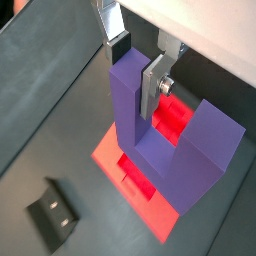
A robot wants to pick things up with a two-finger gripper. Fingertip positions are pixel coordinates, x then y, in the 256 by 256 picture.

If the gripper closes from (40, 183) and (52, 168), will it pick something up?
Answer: No

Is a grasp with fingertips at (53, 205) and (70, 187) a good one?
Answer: Yes

